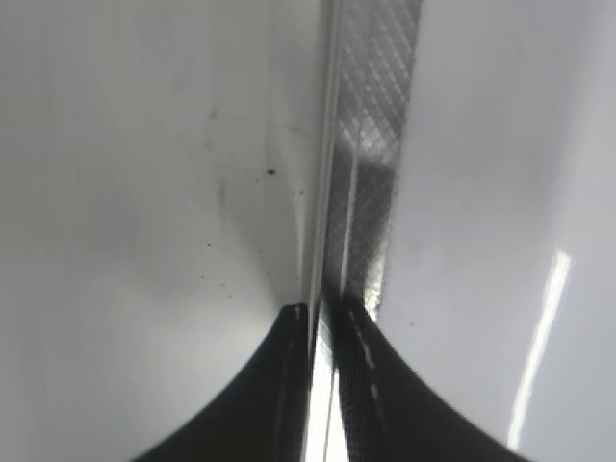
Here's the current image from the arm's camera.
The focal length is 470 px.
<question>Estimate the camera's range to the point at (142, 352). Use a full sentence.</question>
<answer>The range from the camera to the point at (142, 352) is 13.0 cm.</answer>
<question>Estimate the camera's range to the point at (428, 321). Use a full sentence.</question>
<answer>The range from the camera to the point at (428, 321) is 13.5 cm.</answer>
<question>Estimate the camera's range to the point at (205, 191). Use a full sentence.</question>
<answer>The range from the camera to the point at (205, 191) is 11.9 cm.</answer>
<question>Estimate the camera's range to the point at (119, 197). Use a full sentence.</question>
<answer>The range from the camera to the point at (119, 197) is 11.7 cm.</answer>
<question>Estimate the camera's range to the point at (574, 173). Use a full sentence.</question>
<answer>The range from the camera to the point at (574, 173) is 12.3 cm.</answer>
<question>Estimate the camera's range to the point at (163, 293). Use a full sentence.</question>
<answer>The range from the camera to the point at (163, 293) is 12.6 cm.</answer>
